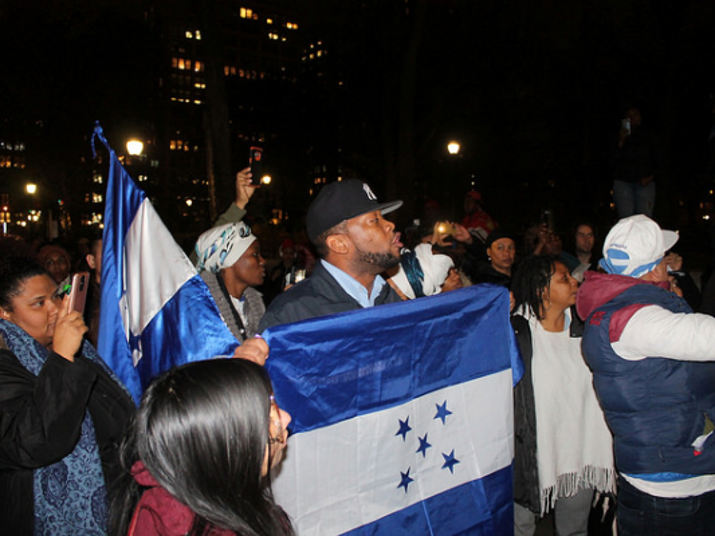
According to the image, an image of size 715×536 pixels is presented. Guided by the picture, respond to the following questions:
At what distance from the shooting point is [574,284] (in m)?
4.09

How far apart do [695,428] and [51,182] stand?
137 ft

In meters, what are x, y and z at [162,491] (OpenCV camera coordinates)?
(-0.53, 0.61, 1.50)

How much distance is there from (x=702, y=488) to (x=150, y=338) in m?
2.85

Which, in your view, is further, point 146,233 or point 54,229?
point 54,229

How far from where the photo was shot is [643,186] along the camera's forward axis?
887 centimetres

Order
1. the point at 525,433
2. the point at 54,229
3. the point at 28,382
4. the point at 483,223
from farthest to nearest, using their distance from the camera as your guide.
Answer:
the point at 54,229 → the point at 483,223 → the point at 525,433 → the point at 28,382

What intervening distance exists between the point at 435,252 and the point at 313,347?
83.3 inches

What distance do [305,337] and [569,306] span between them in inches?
95.5

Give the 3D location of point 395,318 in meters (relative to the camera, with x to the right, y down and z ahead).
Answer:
(0.19, 0.26, 2.86)

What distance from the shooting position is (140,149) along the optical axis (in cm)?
1537

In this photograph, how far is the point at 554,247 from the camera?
294 inches

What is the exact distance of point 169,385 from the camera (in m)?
1.52

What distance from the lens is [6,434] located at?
2278mm

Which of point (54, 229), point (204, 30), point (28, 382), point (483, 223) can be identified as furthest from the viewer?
point (54, 229)

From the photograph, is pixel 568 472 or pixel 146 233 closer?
pixel 146 233

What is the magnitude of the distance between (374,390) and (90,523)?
148 cm

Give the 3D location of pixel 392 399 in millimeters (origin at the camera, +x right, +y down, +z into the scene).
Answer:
(180, 683, 2861)

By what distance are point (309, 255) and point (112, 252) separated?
6.85 m

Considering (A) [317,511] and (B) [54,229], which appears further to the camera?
(B) [54,229]

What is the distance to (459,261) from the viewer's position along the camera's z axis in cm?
646

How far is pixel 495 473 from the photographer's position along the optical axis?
324cm

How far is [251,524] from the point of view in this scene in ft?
4.94
